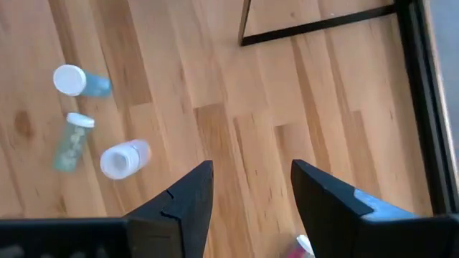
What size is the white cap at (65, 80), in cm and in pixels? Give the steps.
Real size ≈ 2.8 cm
Opposite edges: (53, 80), (86, 80)
Size in the image = 86 - 53 = 33 px
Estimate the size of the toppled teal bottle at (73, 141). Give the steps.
Real size ≈ 6.9 cm
Opposite edges: (64, 171), (82, 115)
Size in the image = sqrt((82 - 64)^2 + (171 - 115)^2) = 59 px
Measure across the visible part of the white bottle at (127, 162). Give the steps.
Real size ≈ 3.2 cm
Opposite edges: (118, 144), (133, 173)
Size in the image = sqrt((133 - 118)^2 + (173 - 144)^2) = 33 px
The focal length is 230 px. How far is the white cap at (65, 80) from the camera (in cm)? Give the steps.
Distance from the camera = focal length * real size / size in the image = 230 * 2.8 / 33 = 19.5 cm
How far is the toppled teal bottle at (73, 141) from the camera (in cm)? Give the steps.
Distance from the camera = focal length * real size / size in the image = 230 * 6.9 / 59 = 26.9 cm
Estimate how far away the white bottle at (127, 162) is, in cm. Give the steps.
Distance from the camera = focal length * real size / size in the image = 230 * 3.2 / 33 = 22.3 cm
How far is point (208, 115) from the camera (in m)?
0.282
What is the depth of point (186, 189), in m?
0.074
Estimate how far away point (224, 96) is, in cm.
28.2
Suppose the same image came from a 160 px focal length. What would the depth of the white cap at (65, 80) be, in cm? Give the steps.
Distance from the camera = focal length * real size / size in the image = 160 * 2.8 / 33 = 13.6 cm
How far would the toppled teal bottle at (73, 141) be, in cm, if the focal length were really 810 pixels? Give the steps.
Distance from the camera = focal length * real size / size in the image = 810 * 6.9 / 59 = 94.7 cm
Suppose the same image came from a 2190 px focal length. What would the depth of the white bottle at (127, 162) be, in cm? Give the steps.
Distance from the camera = focal length * real size / size in the image = 2190 * 3.2 / 33 = 212.4 cm
